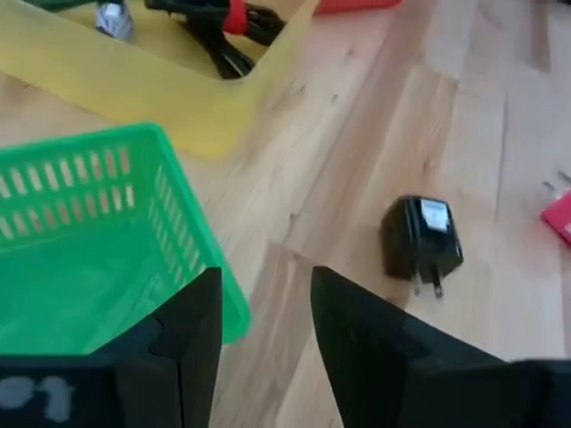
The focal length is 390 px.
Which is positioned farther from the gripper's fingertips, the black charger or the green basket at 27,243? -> The green basket
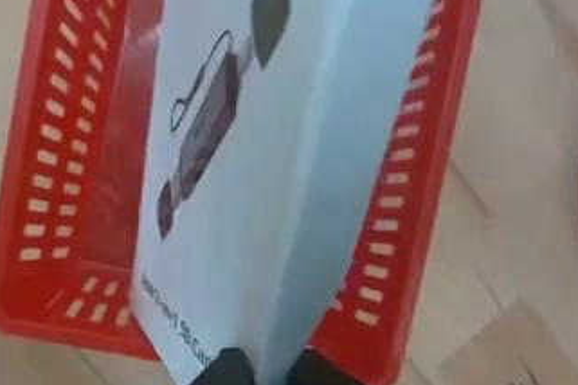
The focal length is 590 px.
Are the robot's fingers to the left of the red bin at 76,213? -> No
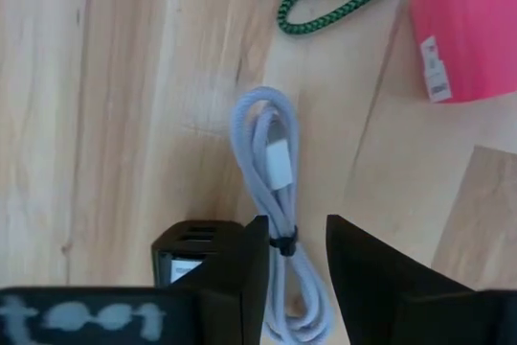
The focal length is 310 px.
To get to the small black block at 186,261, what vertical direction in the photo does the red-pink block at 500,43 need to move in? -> Down
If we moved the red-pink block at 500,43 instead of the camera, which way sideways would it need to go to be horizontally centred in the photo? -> Left
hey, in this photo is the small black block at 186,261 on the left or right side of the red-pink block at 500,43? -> Left
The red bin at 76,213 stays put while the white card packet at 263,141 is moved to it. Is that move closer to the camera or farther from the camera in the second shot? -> Farther
